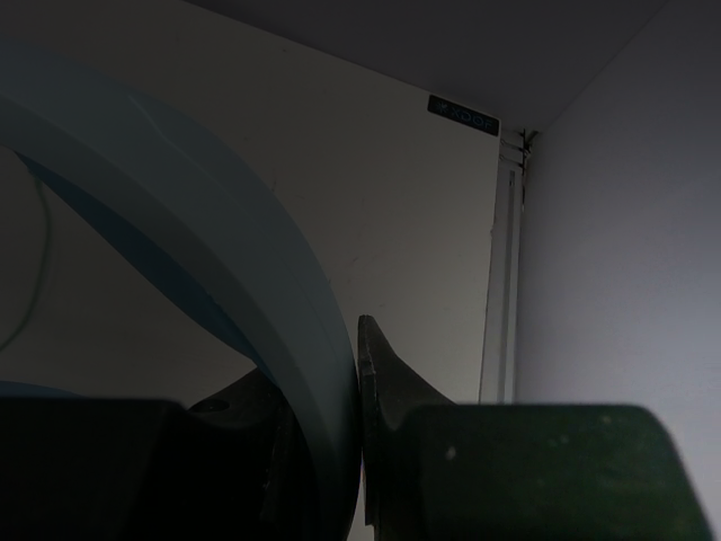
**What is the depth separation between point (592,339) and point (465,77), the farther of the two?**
Roughly 6.4 inches

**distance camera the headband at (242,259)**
Roughly 2.9 inches

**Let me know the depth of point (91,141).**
Roughly 2.5 inches

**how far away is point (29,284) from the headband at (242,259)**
Roughly 17.4 inches

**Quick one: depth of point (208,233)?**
Roughly 2.7 inches

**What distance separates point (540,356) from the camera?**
Roughly 20.0 inches

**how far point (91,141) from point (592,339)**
Roughly 18.5 inches

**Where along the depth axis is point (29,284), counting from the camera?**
Roughly 16.0 inches

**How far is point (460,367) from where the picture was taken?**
Roughly 19.1 inches

